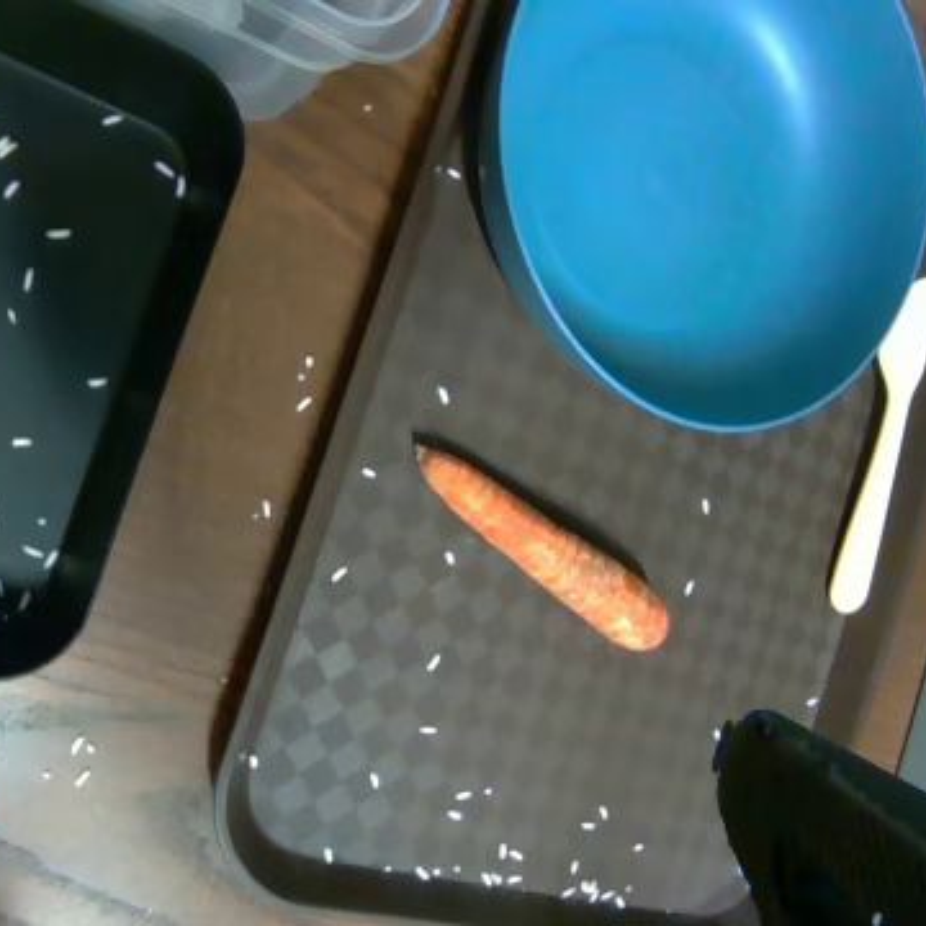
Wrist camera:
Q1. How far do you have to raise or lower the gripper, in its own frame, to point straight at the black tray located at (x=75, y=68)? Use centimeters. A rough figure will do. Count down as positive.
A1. -7

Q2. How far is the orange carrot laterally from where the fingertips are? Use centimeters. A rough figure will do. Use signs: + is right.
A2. 8

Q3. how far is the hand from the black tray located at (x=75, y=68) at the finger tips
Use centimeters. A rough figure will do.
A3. 24

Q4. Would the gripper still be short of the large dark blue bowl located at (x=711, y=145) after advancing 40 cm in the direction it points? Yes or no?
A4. no

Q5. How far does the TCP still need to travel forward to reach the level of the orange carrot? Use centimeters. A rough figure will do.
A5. 21

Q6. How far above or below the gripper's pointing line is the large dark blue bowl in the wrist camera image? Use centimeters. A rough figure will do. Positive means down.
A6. -4

